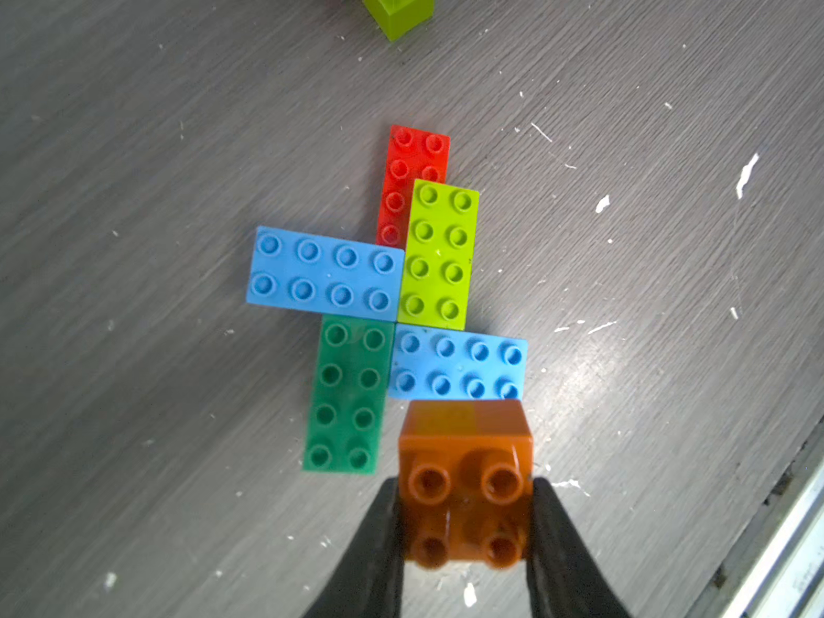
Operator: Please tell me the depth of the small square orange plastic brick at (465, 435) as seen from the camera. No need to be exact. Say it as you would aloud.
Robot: eight centimetres
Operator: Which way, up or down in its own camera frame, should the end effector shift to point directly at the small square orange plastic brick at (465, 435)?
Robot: up
